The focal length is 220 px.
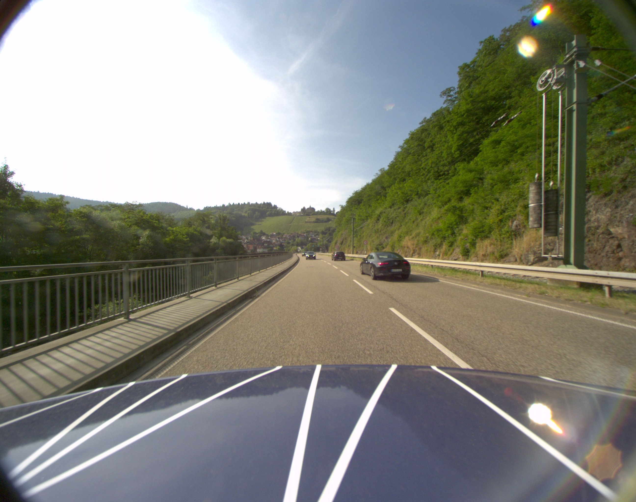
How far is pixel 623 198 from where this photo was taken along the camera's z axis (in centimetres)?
1141

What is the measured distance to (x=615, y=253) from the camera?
1133 cm

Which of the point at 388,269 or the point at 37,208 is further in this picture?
the point at 37,208

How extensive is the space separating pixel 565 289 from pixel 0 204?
3752cm

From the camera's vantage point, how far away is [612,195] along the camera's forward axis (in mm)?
11948

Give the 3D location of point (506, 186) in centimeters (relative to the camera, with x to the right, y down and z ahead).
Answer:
(1702, -604, 2026)

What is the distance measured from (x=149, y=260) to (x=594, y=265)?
156 feet

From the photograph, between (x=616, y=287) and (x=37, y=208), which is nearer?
(x=616, y=287)

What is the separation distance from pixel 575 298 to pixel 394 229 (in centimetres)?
4316

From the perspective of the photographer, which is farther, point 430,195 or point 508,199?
point 430,195

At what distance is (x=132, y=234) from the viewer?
108 ft

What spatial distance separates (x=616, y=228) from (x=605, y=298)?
9.70 metres

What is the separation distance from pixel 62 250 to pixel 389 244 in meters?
48.0

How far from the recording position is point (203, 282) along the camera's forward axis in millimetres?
7845

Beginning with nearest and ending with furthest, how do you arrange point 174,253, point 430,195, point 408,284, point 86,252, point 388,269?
point 388,269
point 408,284
point 86,252
point 430,195
point 174,253

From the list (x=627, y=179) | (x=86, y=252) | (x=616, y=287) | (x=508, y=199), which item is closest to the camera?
(x=616, y=287)

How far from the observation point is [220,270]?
9.23 meters

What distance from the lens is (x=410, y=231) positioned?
37.9 metres

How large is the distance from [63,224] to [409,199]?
52.9m

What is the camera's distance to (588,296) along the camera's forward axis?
19.1 feet

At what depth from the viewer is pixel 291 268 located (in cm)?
2215

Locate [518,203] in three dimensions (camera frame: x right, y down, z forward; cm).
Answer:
(1561, -395, 1750)

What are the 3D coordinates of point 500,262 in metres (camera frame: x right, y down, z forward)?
(14.73, 0.71, 18.16)
